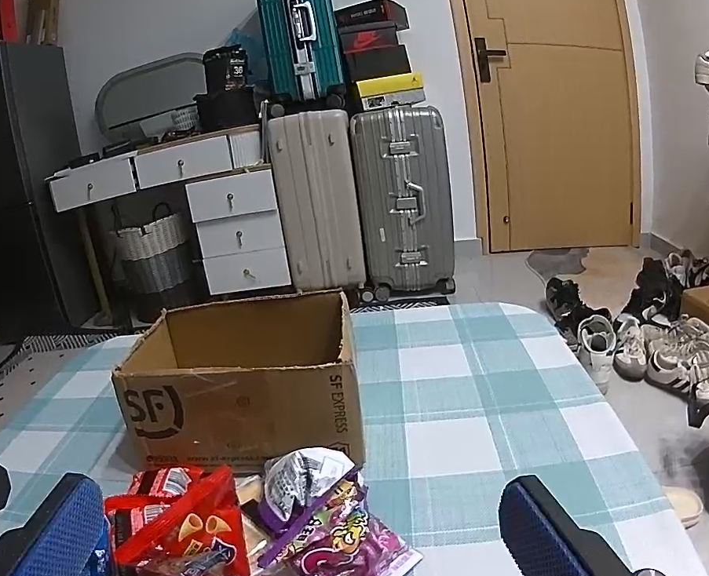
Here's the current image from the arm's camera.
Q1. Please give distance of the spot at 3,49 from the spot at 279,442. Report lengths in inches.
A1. 86.2 in.

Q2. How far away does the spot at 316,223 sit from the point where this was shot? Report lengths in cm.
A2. 183.4 cm.

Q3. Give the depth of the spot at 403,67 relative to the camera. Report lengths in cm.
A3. 176.0 cm.

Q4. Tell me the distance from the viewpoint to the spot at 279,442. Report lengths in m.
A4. 0.362 m.

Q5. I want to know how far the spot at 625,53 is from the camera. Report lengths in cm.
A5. 199.4 cm.

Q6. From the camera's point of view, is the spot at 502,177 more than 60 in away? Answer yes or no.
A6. Yes.

